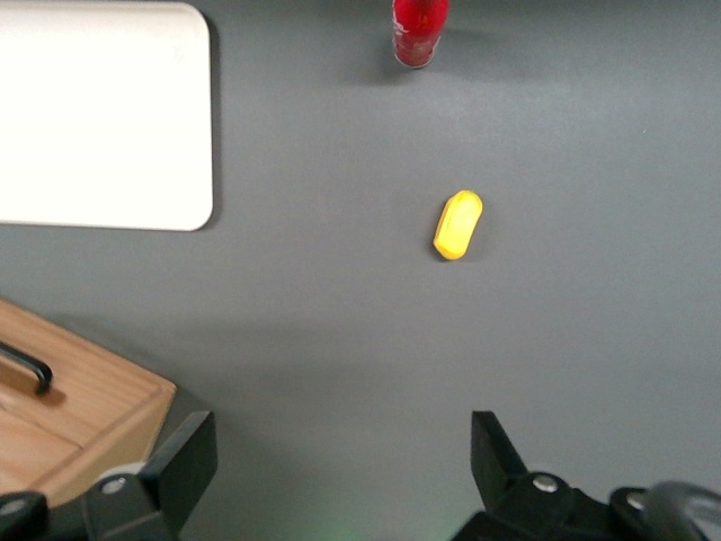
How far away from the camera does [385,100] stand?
521 millimetres

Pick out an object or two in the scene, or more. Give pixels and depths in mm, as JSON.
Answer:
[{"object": "bottle", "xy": [419, 25], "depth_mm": 371}]

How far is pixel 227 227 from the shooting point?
561 millimetres

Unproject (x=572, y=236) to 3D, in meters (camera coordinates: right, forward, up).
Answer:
(0.261, 0.543, 0.044)

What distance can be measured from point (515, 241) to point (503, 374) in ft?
0.592

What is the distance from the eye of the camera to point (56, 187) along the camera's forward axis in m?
0.560

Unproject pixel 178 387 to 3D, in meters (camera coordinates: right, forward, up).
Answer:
(-0.264, 0.610, -0.164)

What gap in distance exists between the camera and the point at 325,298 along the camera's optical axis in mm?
574

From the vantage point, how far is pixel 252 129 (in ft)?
1.755

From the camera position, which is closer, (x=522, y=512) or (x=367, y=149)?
(x=522, y=512)

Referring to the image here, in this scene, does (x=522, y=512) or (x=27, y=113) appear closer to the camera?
(x=522, y=512)

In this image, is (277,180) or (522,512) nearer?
(522,512)

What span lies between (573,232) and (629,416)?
0.885 feet

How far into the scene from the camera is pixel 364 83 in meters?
0.519

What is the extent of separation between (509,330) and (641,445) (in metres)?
0.254

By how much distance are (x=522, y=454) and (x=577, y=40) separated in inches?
21.18

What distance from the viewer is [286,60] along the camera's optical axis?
0.517 meters

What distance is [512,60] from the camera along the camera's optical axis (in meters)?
0.506
